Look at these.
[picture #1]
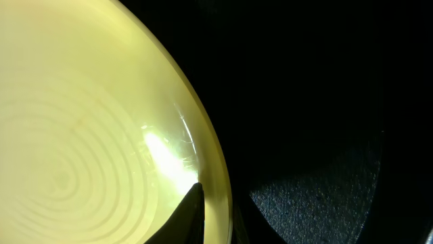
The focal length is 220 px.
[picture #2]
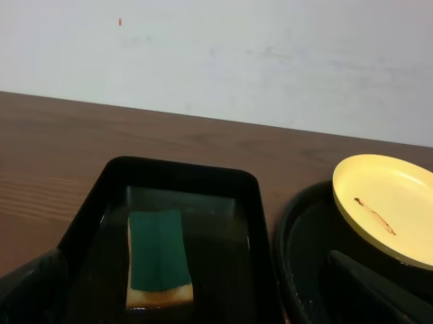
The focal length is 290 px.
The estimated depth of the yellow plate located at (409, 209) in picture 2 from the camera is 0.40m.
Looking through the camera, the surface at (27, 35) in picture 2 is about 0.54m away.
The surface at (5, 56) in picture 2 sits 0.56m from the camera.
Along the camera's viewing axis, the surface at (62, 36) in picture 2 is 0.54m out.
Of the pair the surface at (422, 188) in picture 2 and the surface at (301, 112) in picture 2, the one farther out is the surface at (301, 112) in picture 2.
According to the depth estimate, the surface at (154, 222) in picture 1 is 0.11m from the camera.
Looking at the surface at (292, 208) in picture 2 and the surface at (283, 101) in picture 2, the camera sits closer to the surface at (292, 208) in picture 2.
